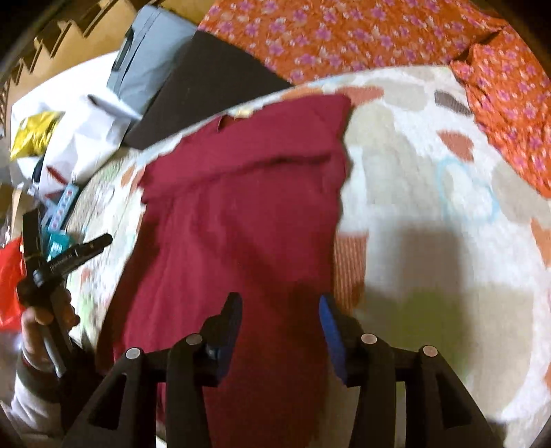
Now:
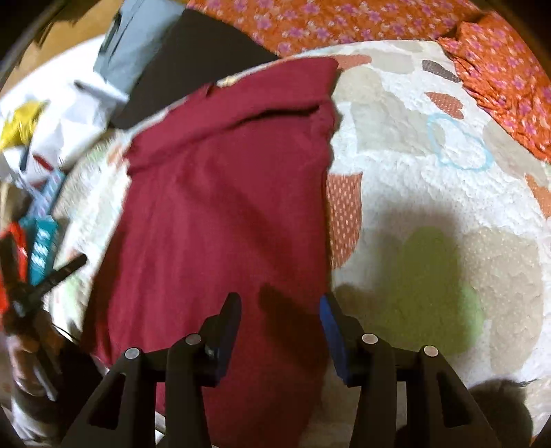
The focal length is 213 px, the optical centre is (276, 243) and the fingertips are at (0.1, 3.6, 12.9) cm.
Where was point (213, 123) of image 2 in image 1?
[226, 164]
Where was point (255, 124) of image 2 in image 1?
[267, 170]
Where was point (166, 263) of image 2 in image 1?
[180, 304]
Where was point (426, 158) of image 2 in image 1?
[432, 212]
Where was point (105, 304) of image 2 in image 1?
[120, 330]
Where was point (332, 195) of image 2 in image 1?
[339, 254]
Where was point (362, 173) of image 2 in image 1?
[369, 232]
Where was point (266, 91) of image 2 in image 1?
[278, 135]
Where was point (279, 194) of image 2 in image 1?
[289, 250]
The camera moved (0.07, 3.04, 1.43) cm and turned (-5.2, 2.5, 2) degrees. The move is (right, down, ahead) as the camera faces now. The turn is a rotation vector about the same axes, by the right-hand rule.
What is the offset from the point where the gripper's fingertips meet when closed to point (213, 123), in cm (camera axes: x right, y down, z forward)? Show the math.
Match in image 1: (226, 164)
Lens distortion: too large to triangulate
Depth by eye ≈ 24.6 cm
Right of the camera ≈ -8.5 cm
Down from the camera ≈ -16.3 cm
From the fingertips = (right, down, depth) − fingertips = (-8.5, -16.3, 24.6) − (0.1, 3.6, 12.9) = (-8.6, -19.9, 11.7) cm
Is that point where the fingertips would close? no
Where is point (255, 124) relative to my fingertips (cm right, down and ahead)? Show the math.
Match in image 1: (267, 170)
Lens distortion: too large to triangulate
Depth by eye ≈ 22.8 cm
Right of the camera ≈ -2.5 cm
Down from the camera ≈ -14.4 cm
From the fingertips = (right, down, depth) − fingertips = (-2.5, -14.4, 22.8) − (0.1, 3.6, 12.9) = (-2.6, -18.0, 9.9) cm
Is that point where the fingertips would close? no
